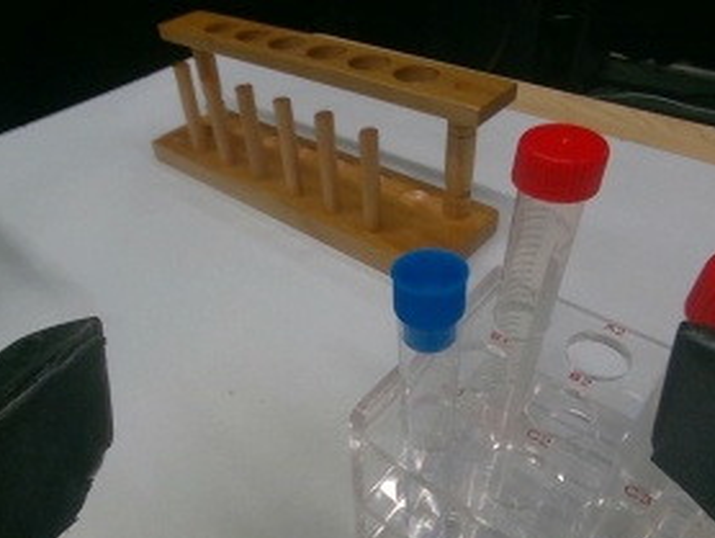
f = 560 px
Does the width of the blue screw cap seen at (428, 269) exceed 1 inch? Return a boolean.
False
